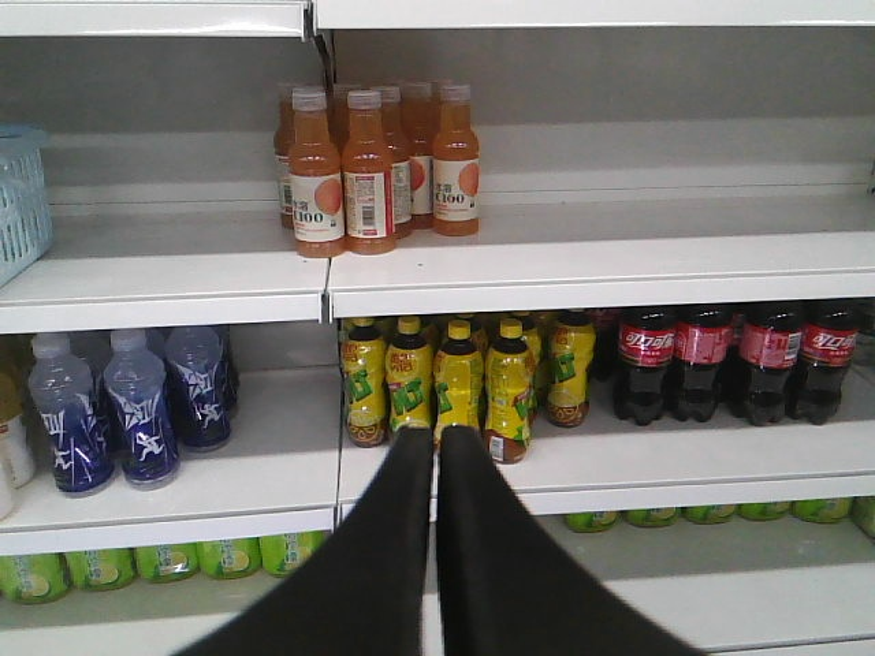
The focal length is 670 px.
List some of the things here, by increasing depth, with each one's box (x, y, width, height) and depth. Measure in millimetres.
- orange sauce bottle: [342, 90, 53, 164]; 820 mm
- orange sauce bottle: [288, 87, 58, 171]; 835 mm
- orange sauce bottle: [373, 86, 39, 152]; 862 mm
- orange sauce bottle: [433, 85, 47, 151]; 891 mm
- orange sauce bottle: [402, 82, 34, 148]; 912 mm
- dark soda bottle: [786, 299, 73, 126]; 973 mm
- dark soda bottle: [666, 305, 67, 117]; 973 mm
- dark soda bottle: [614, 308, 61, 117]; 975 mm
- dark soda bottle: [734, 301, 69, 125]; 977 mm
- green can: [0, 554, 70, 50]; 1023 mm
- green can: [66, 548, 69, 42]; 1043 mm
- green can: [134, 544, 66, 40]; 1055 mm
- green can: [260, 530, 68, 47]; 1059 mm
- green can: [197, 537, 64, 42]; 1065 mm
- green can: [565, 511, 54, 22]; 1156 mm
- green can: [623, 507, 56, 21]; 1162 mm
- green can: [682, 504, 55, 21]; 1170 mm
- green can: [792, 497, 60, 26]; 1173 mm
- green can: [738, 502, 52, 19]; 1180 mm

